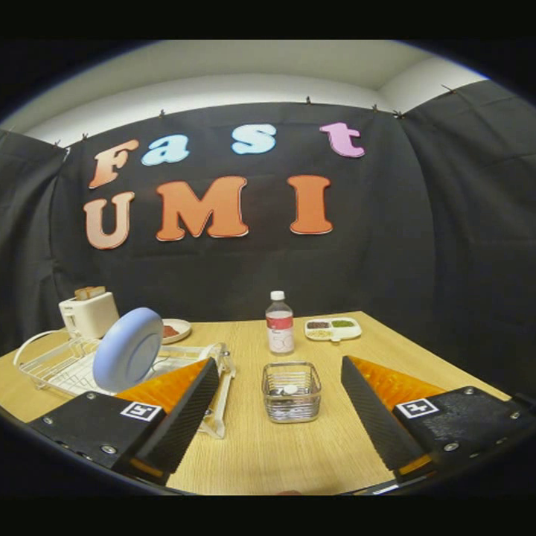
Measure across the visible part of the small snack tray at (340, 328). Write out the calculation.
Real size ≈ 15.4 cm
Edges: (304, 329), (360, 329)
Size in pixels = 360 - 304 = 56 px
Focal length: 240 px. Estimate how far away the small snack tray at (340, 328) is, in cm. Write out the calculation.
Depth = focal length * real size / size in pixels = 240 * 15.4 / 56 = 66.0 cm
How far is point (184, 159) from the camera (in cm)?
79.7
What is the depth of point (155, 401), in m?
0.087
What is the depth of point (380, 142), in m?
0.789
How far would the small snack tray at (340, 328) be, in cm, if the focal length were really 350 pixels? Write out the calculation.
Depth = focal length * real size / size in pixels = 350 * 15.4 / 56 = 96.2 cm
